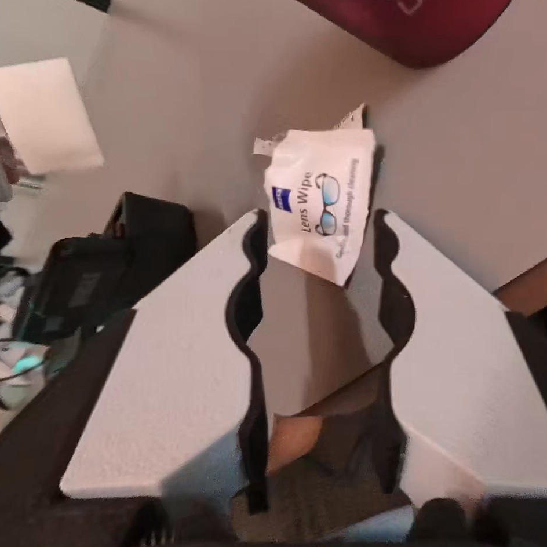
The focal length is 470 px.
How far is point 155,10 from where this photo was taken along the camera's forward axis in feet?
1.686

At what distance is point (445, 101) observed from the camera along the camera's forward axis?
0.451ft

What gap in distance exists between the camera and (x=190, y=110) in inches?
15.08

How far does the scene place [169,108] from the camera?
42.8 centimetres

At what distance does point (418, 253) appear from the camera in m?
0.107

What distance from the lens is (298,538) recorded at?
884 millimetres

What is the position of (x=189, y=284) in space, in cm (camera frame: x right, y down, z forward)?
(-1.7, 0.2, 10.2)

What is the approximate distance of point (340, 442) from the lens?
36.17 inches

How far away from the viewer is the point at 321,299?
17.4cm

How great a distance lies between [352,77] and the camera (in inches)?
6.97
